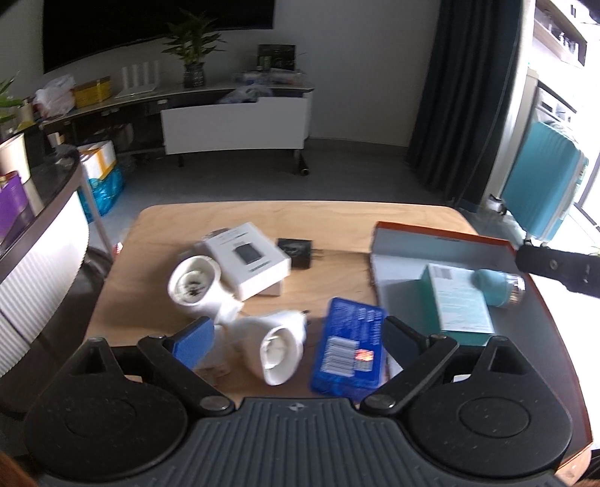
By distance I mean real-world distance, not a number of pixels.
Question: How long would a straight line from point (353,225) to point (492,151) be? Use a full sentence.
Answer: The segment joining point (353,225) and point (492,151) has a length of 106.5 centimetres.

Question: How far apart are point (427,96) and point (483,109) in real space, point to point? Tell me briefly.
Answer: The 3D distance between point (427,96) and point (483,109) comes to 43.7 centimetres.

Question: Estimate depth: point (427,96). Tell me briefly.
Answer: Point (427,96) is at a depth of 123.3 centimetres.

Question: Depth estimate for point (220,48), please. Tell me briefly.
Answer: Point (220,48) sits 108.0 centimetres from the camera.

Question: How far from the camera would you say point (483,109) is? Tell me briefly.
Answer: The z-distance from the camera to point (483,109) is 88.5 centimetres.

